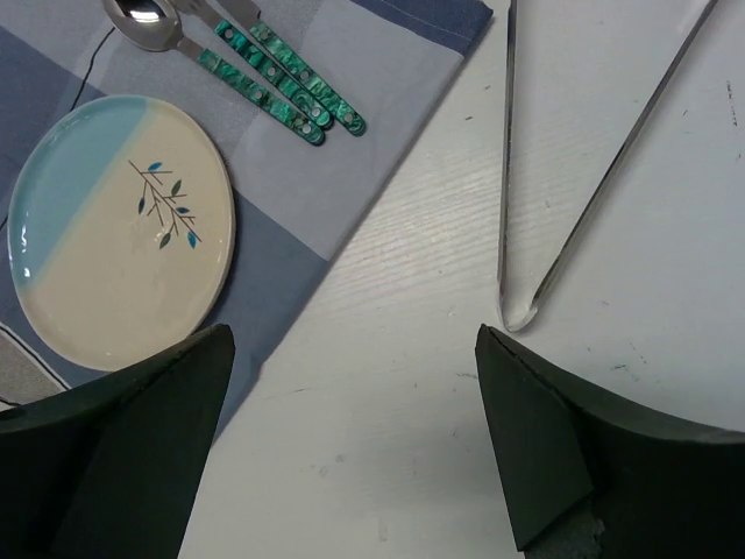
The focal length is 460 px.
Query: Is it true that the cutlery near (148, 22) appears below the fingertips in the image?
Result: no
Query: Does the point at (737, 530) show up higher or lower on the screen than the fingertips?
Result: lower
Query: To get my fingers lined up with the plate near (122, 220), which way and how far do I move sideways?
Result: left: 0.19 metres
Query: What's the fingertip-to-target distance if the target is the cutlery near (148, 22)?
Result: about 0.33 metres
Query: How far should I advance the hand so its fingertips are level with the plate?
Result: about 0.17 metres
